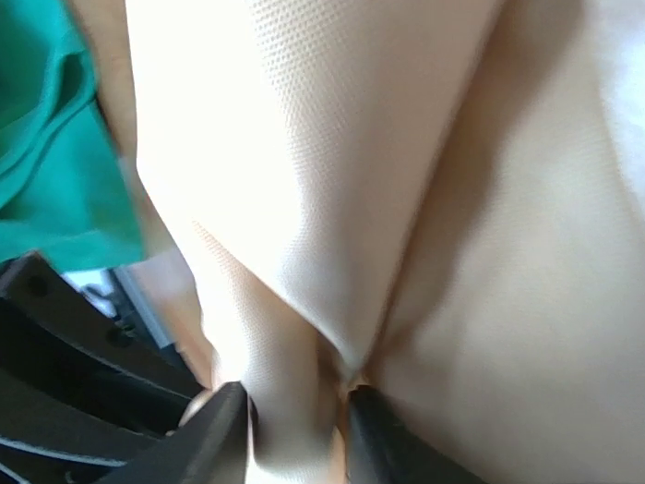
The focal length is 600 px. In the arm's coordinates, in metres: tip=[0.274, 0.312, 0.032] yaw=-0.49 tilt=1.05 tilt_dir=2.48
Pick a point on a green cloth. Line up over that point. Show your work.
Green cloth: pixel (43, 199)
Spot straight below the gripper: (355, 367)
Offset right in the picture ≈ -0.239 m
Offset up in the picture ≈ -0.055 m (measured in the arm's xy plane; from this camera angle, the point appears above the landing spot)
Picture right, in the arm's axes = (cos(yaw), sin(yaw)) = (cos(-0.49), sin(-0.49)) = (0.882, -0.471)
Picture up, in the arm's axes = (-sin(yaw), cos(yaw)) = (0.471, 0.882)
Move = offset right * picture right + offset up * picture up = -0.239 * (0.882, -0.471) + (-0.055) * (0.471, 0.882) = (-0.237, 0.064) m
Target = tip + move = (0.274, 0.312) + (-0.237, 0.064) = (0.037, 0.376) m
Distance to move = sqrt((-0.237)^2 + 0.064^2) = 0.245 m
Lined up before moving (within 0.02 m)? 0.245 >= 0.02, so no
